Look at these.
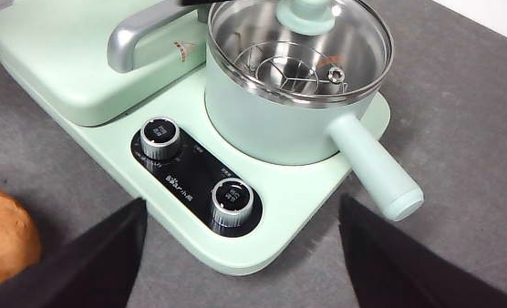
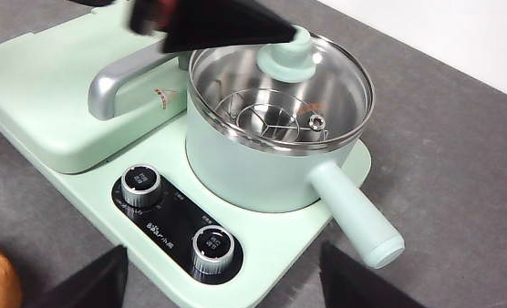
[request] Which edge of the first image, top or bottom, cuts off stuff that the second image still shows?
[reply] top
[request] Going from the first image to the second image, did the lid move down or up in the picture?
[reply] down
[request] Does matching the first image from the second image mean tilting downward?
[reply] yes
